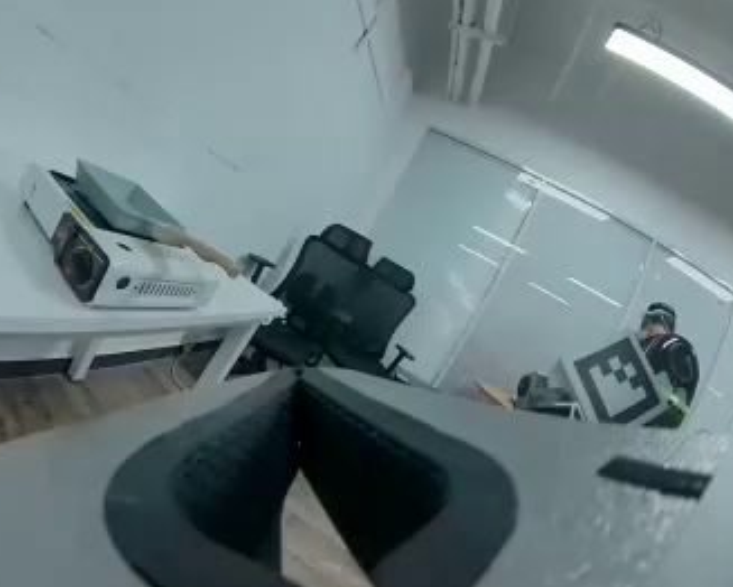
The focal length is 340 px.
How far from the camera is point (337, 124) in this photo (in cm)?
192.1

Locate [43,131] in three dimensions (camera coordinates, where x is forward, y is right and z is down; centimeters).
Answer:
(52.3, -78.2, -36.2)

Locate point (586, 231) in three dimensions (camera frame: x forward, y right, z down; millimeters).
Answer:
(2755, 1899, -438)

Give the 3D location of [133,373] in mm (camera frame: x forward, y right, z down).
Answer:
(1431, -1098, 446)

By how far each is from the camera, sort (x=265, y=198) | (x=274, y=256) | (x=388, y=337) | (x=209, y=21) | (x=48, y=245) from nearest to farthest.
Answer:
(x=48, y=245) → (x=209, y=21) → (x=265, y=198) → (x=274, y=256) → (x=388, y=337)

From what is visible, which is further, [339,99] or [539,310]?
[539,310]

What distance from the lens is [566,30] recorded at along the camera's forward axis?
2.352 metres

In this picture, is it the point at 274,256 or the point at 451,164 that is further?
the point at 451,164

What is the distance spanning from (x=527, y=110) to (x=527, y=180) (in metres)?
0.653

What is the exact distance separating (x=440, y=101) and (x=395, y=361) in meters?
2.324

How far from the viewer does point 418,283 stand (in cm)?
299.5

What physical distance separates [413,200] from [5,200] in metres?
2.898

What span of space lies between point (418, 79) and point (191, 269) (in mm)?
3154

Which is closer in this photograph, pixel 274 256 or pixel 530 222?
pixel 274 256

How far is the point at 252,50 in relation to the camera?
0.983 metres

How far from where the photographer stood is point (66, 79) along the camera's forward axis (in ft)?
1.622

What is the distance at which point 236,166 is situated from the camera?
51.60 inches

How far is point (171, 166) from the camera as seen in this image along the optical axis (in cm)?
99.3

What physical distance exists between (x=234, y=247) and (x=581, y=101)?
3234mm

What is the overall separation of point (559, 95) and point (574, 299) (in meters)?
1.804

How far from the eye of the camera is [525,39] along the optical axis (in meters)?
2.599

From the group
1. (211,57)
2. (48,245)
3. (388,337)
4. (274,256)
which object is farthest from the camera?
(388,337)

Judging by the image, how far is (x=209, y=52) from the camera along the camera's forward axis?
32.65 inches
